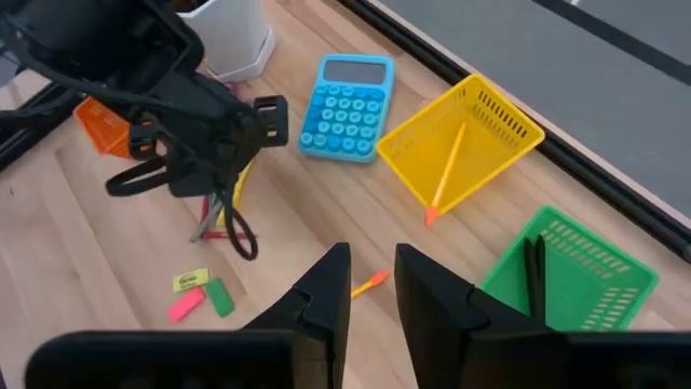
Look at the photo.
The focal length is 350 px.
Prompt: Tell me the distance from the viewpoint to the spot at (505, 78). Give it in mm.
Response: 1401 millimeters

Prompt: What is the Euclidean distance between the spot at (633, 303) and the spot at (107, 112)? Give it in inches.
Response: 28.6 inches

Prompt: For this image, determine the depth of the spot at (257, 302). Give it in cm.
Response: 43.6 centimeters

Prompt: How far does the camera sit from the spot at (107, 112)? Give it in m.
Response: 0.562 meters

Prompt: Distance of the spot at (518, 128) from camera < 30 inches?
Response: yes

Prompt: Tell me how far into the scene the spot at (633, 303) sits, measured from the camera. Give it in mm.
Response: 312 millimeters

